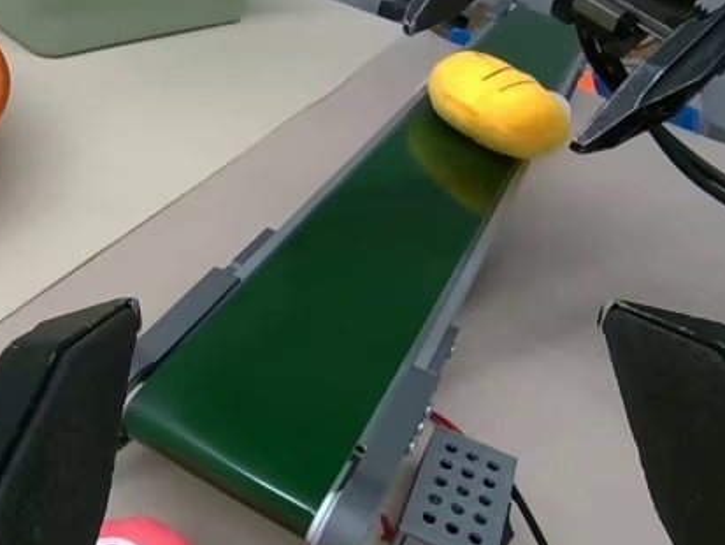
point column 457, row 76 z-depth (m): 0.391
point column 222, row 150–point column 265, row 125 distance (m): 0.057
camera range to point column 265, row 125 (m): 0.541
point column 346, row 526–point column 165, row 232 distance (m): 0.248
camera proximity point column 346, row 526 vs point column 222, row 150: point column 346, row 526
